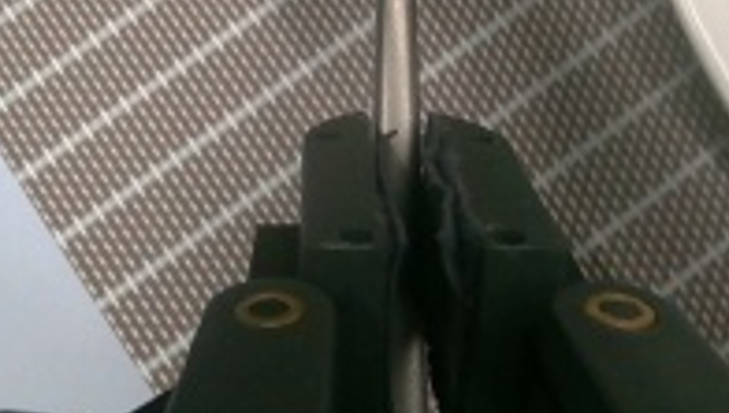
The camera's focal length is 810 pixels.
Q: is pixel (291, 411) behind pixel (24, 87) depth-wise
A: no
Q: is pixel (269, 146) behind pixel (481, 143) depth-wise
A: yes
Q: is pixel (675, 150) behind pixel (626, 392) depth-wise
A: yes
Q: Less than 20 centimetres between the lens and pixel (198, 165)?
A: yes
